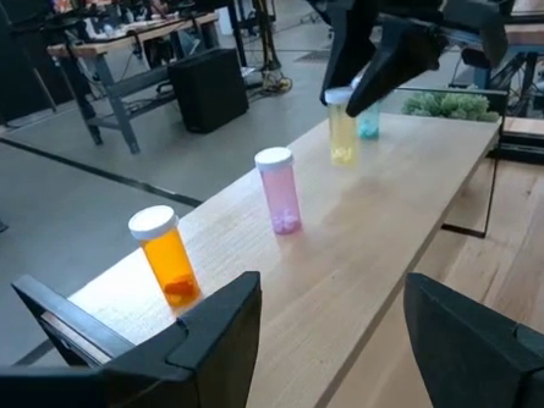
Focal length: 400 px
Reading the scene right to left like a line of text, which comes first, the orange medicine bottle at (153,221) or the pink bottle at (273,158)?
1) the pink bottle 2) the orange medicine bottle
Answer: 1)
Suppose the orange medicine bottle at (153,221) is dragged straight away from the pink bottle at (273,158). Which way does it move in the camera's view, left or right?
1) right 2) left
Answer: 2)
